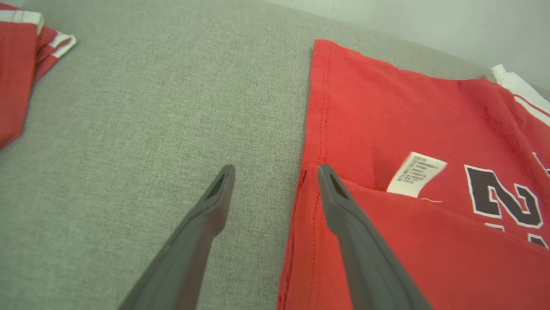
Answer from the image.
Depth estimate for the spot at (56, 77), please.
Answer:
Approximately 155mm
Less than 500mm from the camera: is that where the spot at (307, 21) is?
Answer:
Yes
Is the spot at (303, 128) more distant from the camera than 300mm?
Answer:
No
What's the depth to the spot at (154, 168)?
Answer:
Approximately 134mm
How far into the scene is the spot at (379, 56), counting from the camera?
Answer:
Approximately 216mm
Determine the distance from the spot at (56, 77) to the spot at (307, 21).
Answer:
Approximately 236mm
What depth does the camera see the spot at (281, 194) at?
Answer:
Approximately 136mm
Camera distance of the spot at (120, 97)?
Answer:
Approximately 153mm
